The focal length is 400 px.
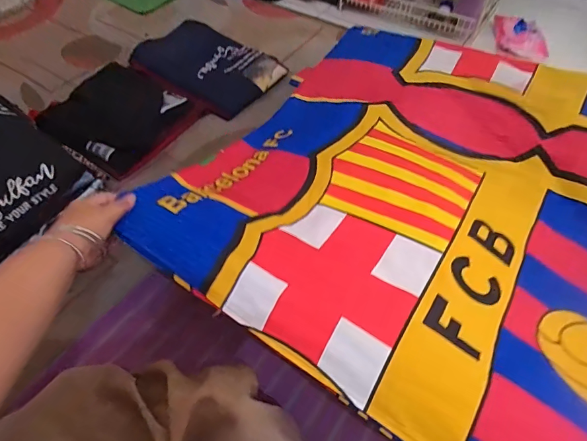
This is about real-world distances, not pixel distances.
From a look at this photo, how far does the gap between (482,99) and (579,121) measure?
0.464 ft

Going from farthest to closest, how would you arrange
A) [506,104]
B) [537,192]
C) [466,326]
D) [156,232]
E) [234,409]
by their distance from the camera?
1. [506,104]
2. [537,192]
3. [156,232]
4. [466,326]
5. [234,409]

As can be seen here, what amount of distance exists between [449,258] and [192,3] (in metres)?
1.038

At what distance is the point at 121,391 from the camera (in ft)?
1.572

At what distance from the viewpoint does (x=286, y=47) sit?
99.3 centimetres

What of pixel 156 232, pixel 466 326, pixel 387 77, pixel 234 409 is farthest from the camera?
pixel 387 77

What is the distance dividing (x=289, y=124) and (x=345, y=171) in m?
0.175

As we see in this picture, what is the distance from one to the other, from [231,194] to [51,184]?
266mm

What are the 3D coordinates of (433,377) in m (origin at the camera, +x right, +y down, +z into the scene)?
(0.137, 0.154, 0.396)

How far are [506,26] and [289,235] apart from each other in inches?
35.18

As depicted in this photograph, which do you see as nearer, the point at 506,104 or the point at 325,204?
the point at 325,204

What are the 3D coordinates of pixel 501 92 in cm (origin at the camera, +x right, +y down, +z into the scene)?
(35.2, -21.8, 67.2)

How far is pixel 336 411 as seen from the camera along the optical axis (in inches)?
20.60

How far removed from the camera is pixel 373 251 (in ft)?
1.588

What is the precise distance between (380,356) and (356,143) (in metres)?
0.338

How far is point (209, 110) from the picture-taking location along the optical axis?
34.19 inches

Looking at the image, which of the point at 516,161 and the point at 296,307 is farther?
the point at 516,161

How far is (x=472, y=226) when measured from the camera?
51.1 centimetres

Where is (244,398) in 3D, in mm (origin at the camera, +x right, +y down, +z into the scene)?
(-47, 172, 389)

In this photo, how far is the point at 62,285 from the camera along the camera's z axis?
1.378ft

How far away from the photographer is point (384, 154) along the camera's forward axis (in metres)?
0.614

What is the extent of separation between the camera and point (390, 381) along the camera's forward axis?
1.298 ft

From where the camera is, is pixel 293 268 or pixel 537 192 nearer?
pixel 293 268
